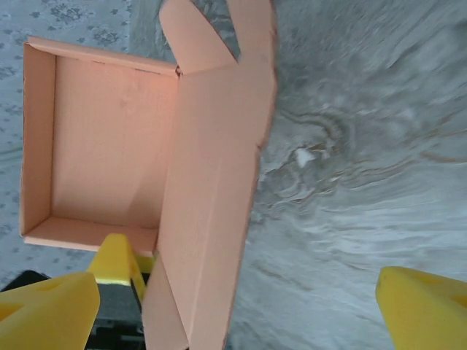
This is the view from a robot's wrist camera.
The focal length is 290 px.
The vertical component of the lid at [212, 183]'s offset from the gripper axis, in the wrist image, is 0.012 m up.
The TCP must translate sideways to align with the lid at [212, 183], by 0.011 m left.
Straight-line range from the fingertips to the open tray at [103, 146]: 0.197 m.
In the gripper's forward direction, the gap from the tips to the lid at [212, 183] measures 0.048 m.
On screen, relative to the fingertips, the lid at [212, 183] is higher.
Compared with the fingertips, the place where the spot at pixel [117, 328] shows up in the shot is lower.
